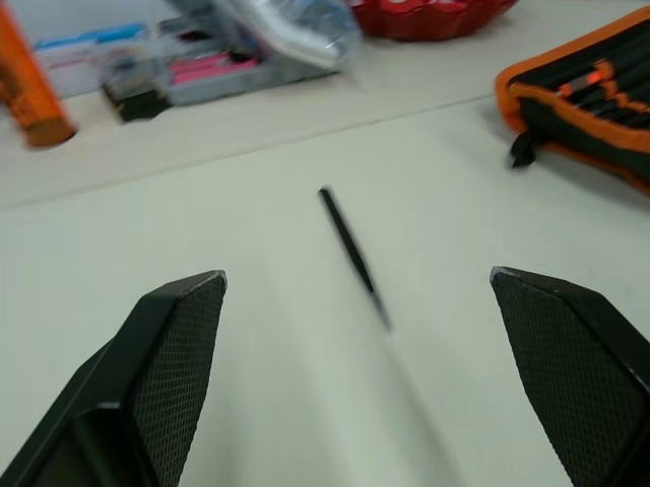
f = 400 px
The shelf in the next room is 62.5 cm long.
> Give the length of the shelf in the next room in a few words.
62.5 cm
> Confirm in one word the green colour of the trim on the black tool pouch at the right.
Orange
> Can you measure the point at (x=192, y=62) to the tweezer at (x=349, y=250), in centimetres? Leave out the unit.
32.1
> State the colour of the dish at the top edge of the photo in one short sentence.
The dish is red.
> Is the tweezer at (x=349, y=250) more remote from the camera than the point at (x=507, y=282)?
yep
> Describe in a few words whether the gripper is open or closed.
Open, with fingers apart
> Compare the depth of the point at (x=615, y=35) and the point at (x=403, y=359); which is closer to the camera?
point at (x=403, y=359)
